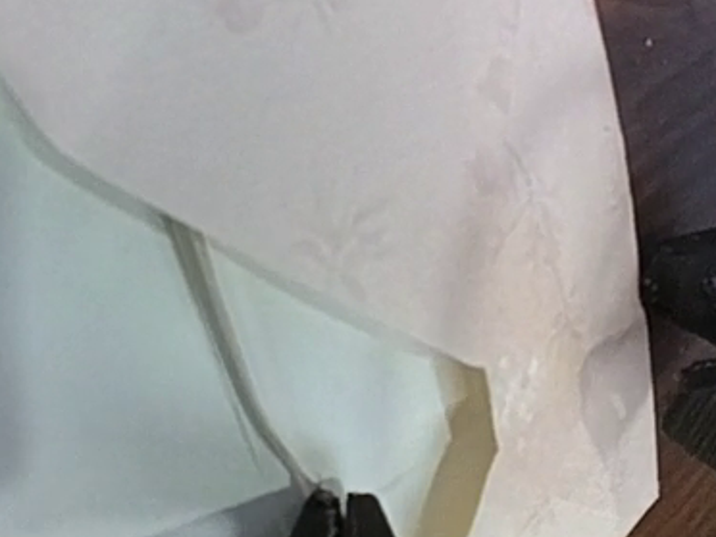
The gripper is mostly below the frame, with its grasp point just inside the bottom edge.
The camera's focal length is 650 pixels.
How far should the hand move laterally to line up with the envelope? Left 18 mm
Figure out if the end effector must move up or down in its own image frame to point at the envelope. Up
